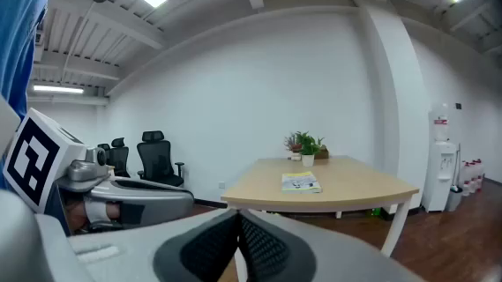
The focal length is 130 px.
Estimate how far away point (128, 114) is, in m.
2.525
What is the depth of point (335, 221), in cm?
118.8
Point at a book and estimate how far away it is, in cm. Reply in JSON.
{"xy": [299, 182], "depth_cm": 66.0}
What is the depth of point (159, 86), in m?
2.109
